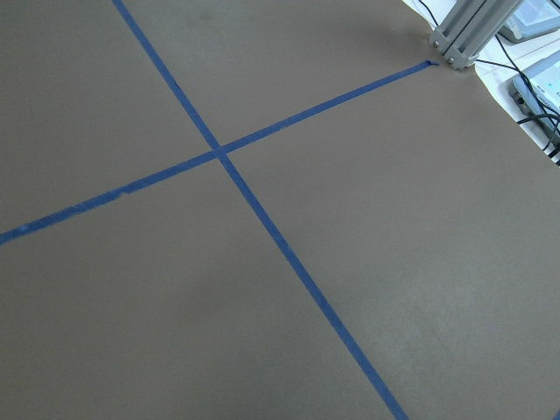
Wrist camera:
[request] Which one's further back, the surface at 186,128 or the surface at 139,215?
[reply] the surface at 186,128
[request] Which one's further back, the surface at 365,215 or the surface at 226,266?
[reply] the surface at 365,215
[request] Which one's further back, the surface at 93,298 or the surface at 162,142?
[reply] the surface at 162,142
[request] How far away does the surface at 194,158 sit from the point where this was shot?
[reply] 40.3 centimeters
